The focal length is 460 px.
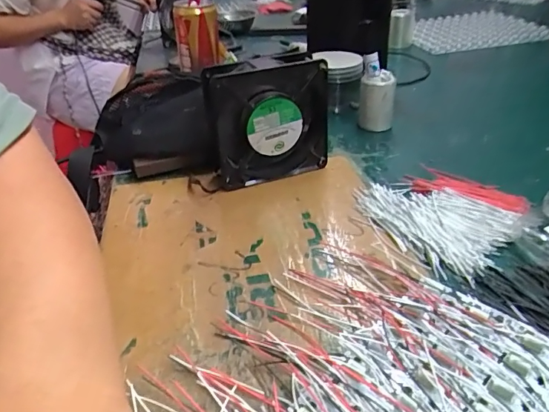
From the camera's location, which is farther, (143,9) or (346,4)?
(143,9)

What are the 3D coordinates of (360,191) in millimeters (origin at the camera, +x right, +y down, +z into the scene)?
(84, -14, 446)

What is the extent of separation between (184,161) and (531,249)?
0.339 metres

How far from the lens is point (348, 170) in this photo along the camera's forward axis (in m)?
0.498

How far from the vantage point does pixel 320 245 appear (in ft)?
1.285

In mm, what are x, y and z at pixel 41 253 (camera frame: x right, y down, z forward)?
(-118, 24, 233)

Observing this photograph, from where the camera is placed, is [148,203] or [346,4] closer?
[148,203]

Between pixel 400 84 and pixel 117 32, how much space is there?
1.021 meters

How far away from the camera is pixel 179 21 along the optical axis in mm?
571

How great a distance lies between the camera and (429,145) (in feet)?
1.711

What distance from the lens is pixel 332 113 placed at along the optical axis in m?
0.632

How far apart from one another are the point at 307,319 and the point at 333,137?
1.020 ft

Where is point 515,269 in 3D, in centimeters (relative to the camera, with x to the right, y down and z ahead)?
(18.6, 4.9, 35.4)

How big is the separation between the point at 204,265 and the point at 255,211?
8.7 centimetres

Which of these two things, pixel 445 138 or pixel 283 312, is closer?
pixel 283 312

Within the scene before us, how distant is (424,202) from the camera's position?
418 mm

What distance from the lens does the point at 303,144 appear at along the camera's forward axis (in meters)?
0.483

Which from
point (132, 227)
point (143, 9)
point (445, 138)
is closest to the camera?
point (132, 227)

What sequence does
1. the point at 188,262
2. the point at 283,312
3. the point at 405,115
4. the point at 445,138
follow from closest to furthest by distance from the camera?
the point at 283,312, the point at 188,262, the point at 445,138, the point at 405,115

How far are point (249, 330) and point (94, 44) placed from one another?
4.015 ft

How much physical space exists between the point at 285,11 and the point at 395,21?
1.463 ft

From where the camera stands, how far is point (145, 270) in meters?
0.382

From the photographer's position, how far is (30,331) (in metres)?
0.195
